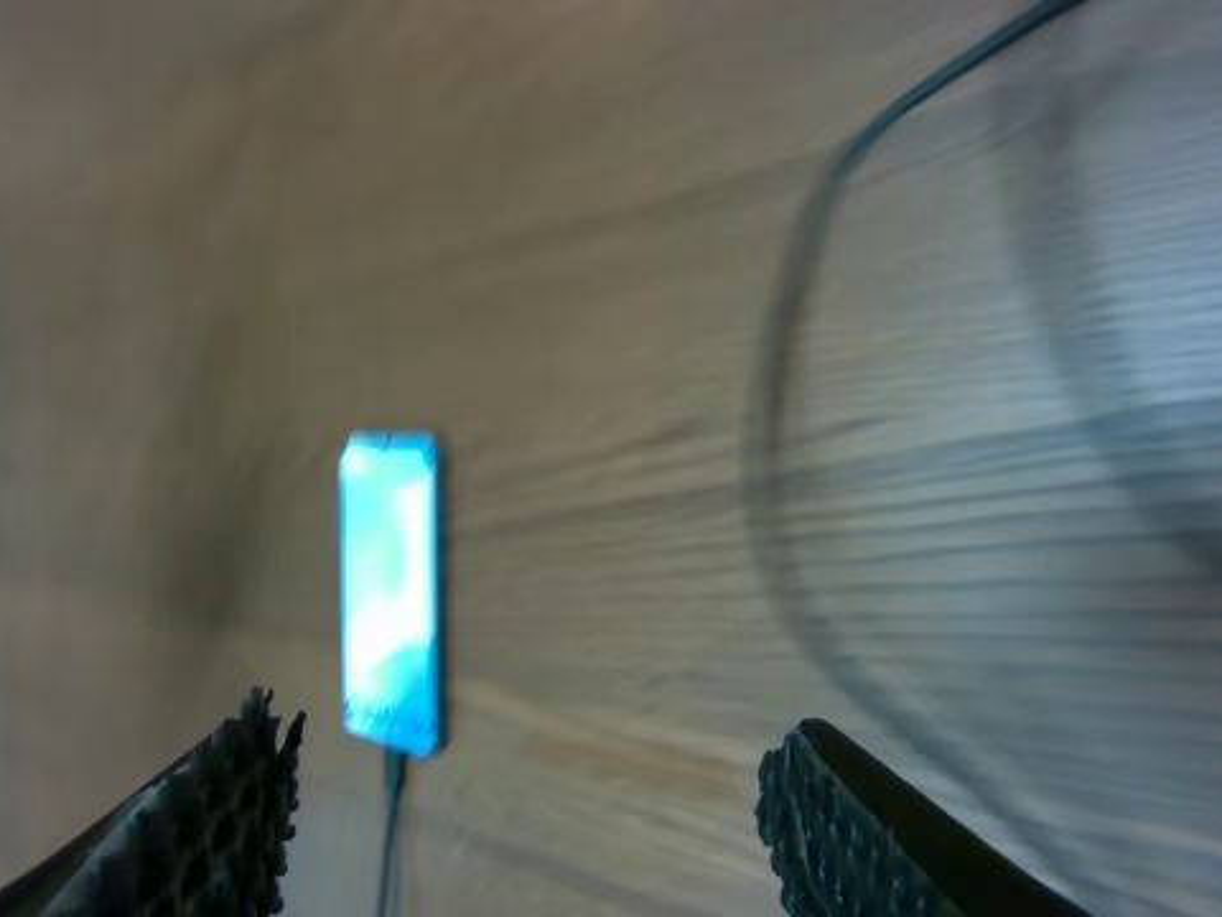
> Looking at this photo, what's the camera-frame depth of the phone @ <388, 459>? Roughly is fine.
Around 42 cm
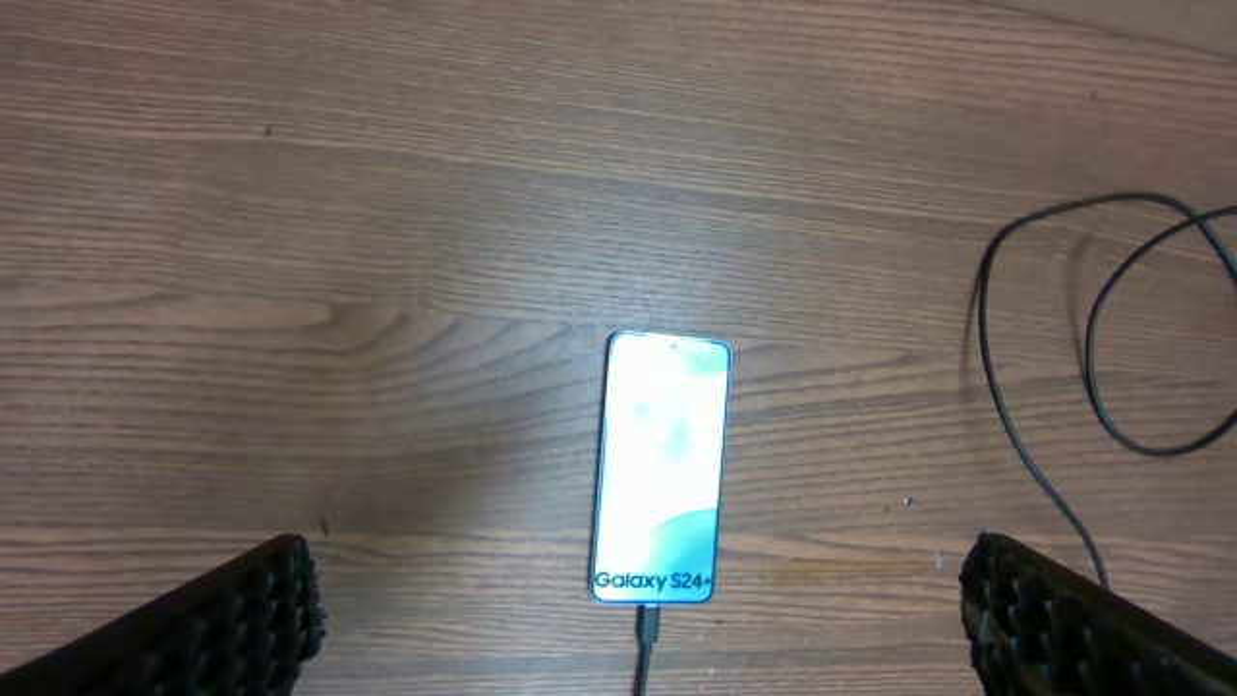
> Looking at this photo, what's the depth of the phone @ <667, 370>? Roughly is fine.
Around 37 cm
